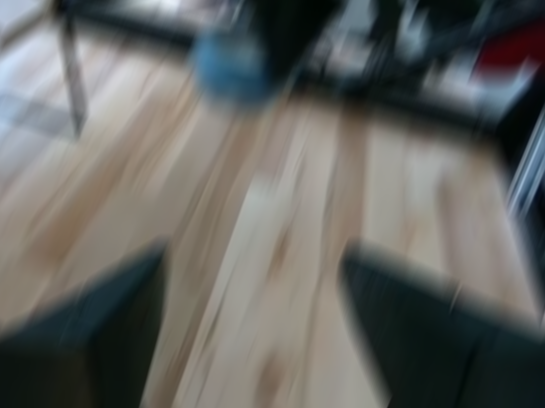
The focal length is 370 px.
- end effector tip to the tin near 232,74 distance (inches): 5.6
